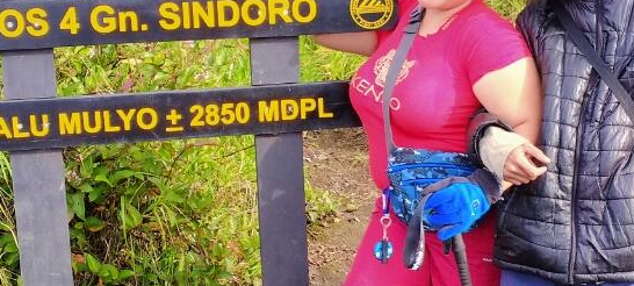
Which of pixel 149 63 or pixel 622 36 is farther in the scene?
pixel 149 63

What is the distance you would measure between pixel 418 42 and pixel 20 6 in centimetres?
116

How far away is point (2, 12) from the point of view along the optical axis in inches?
123

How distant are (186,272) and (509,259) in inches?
65.5

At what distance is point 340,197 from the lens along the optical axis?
18.5 ft

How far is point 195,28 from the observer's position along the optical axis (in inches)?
127

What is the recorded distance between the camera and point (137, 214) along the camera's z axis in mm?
4036

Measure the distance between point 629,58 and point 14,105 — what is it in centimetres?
176

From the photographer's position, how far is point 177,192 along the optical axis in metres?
4.11

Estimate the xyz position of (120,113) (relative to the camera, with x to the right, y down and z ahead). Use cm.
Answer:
(-60, -9, 327)

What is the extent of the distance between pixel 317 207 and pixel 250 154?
26.4 inches

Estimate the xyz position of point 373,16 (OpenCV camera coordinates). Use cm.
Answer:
(17, -38, 328)

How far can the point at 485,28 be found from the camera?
9.29 ft

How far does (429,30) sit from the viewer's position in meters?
2.98

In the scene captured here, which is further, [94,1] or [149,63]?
[149,63]

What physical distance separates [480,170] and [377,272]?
0.47 meters

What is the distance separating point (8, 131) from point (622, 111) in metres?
1.78

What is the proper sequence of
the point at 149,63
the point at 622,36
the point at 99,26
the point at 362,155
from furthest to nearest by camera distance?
the point at 362,155 > the point at 149,63 > the point at 99,26 > the point at 622,36

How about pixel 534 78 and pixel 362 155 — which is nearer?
pixel 534 78

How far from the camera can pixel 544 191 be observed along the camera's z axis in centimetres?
273

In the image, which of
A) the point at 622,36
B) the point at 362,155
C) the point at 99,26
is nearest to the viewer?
the point at 622,36

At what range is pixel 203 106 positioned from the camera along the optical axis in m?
3.30

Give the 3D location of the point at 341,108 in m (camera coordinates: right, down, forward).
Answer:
(0.08, -0.11, 3.38)
